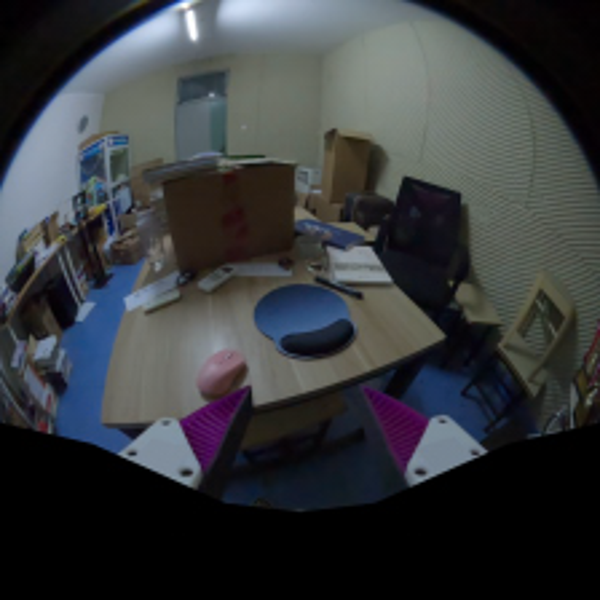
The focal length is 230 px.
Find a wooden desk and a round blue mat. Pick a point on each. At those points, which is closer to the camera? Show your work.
Wooden desk: at (162, 362), depth ≈ 42.0 cm
Round blue mat: at (304, 322), depth ≈ 52.9 cm
Depths: 42.0 < 52.9
Closer to the camera: wooden desk
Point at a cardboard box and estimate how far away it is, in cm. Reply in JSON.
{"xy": [229, 210], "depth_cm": 65.0}
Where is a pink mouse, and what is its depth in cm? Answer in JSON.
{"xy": [223, 376], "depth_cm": 37.9}
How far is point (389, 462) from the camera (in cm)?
7.8
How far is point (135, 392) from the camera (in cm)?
35.2
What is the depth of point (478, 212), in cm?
111.4
